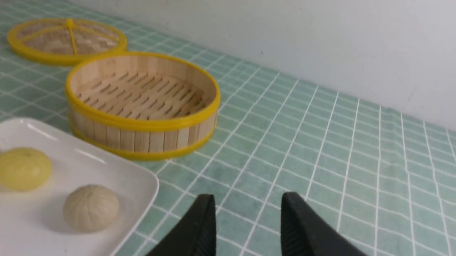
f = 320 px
The woven lid at pixel [57, 42] is at a depth of 634mm.
Measured across, the steamer basket at pixel [143, 97] comes to 203mm.
The distance between the lens and the white plate at pixel [37, 234] is 322mm.
